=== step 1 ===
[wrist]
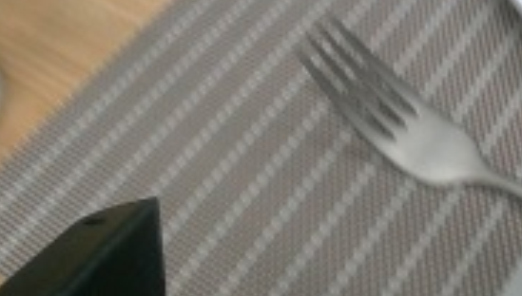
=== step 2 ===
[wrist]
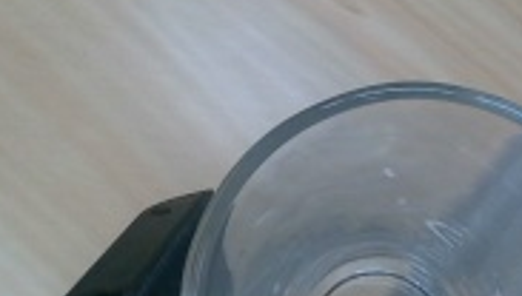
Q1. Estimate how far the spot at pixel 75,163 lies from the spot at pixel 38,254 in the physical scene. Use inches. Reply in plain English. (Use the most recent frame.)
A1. The spot at pixel 38,254 and the spot at pixel 75,163 sit about 1.6 inches from each other.

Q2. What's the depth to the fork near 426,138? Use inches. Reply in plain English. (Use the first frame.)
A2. The scene depth at the fork near 426,138 is 7.1 inches.

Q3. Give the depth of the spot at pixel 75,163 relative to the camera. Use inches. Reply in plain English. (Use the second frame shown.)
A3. The estimated depth of the spot at pixel 75,163 from the camera is 10.5 inches.

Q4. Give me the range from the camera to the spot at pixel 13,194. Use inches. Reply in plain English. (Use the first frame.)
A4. From the lens, the spot at pixel 13,194 is about 7.9 inches away.

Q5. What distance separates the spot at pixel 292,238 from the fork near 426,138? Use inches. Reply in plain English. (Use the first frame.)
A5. The distance from the spot at pixel 292,238 to the fork near 426,138 is 2.0 inches.

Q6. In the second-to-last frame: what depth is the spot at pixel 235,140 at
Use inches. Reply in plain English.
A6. In camera coordinates, the spot at pixel 235,140 has a depth of 7.8 inches.

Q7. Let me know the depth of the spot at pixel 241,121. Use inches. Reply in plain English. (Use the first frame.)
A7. From the look of it, the spot at pixel 241,121 is 7.9 inches from the camera.

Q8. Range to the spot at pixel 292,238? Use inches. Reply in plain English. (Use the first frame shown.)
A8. From the lens, the spot at pixel 292,238 is about 6.9 inches away.

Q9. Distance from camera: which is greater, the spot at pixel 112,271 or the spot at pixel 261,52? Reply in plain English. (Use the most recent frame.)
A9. Between the spot at pixel 261,52 and the spot at pixel 112,271, the one that lies farther from the camera is the spot at pixel 261,52.

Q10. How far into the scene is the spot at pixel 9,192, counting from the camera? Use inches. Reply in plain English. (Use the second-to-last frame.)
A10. The camera is separated from the spot at pixel 9,192 by 8.0 inches.

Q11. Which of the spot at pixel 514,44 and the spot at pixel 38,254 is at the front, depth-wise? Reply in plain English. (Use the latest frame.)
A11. Measured from the camera, the closer of the spot at pixel 514,44 and the spot at pixel 38,254 is the spot at pixel 38,254.

